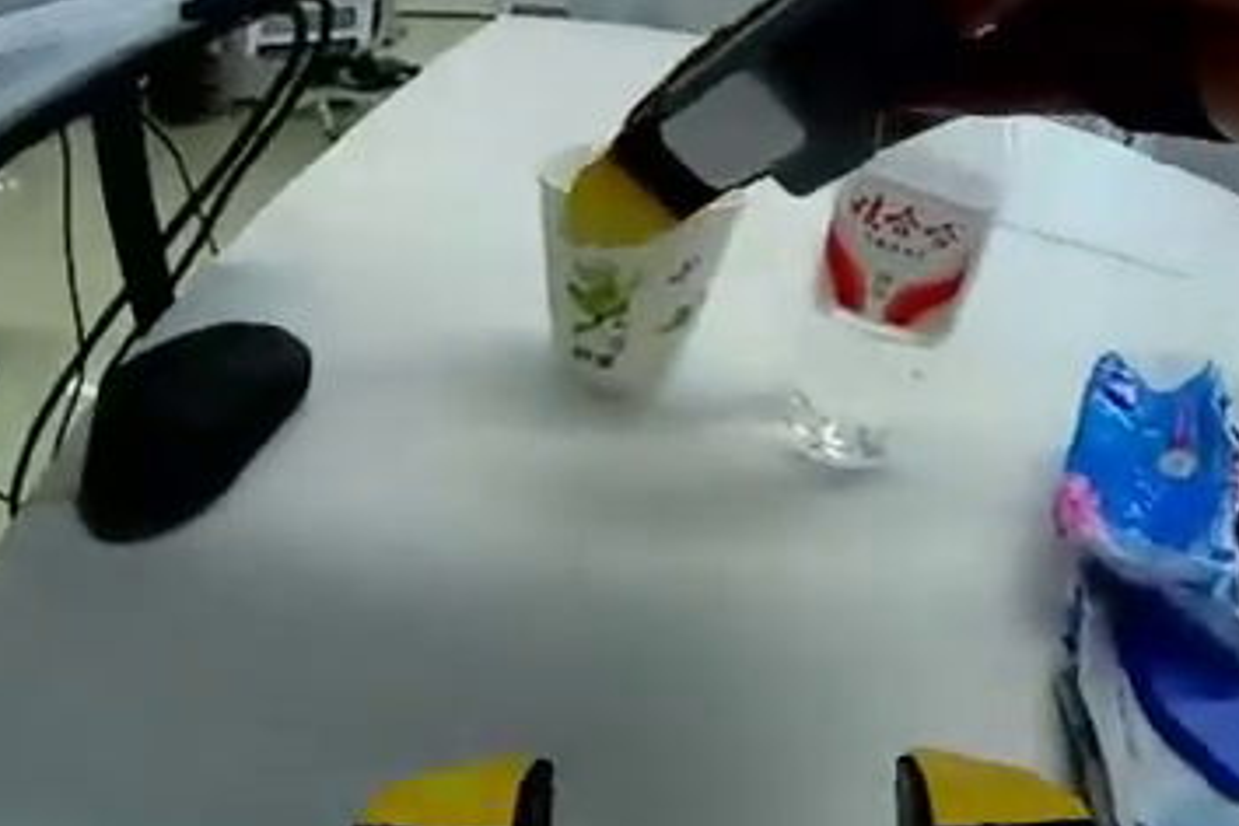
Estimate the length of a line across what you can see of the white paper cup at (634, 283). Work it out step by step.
True size ≈ 5.7 cm
Edge pixels: (547, 255), (700, 305)
Size in pixels = sqrt((700 - 547)^2 + (305 - 255)^2) = 161 px
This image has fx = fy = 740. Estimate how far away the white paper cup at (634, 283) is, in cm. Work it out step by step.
Distance from the camera = focal length * true size / size in pixels = 740 * 5.7 / 161 = 26.2 cm
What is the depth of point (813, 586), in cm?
22.5
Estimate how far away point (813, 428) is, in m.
0.275
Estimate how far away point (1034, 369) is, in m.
0.363
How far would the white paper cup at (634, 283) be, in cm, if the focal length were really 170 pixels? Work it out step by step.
Distance from the camera = focal length * true size / size in pixels = 170 * 5.7 / 161 = 6.0 cm
